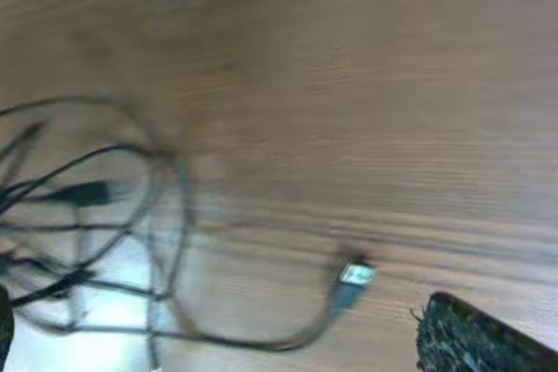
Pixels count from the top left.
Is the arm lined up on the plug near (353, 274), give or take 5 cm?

no

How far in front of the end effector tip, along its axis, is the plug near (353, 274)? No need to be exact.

11 cm

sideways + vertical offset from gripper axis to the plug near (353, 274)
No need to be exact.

right 7 cm, then down 8 cm

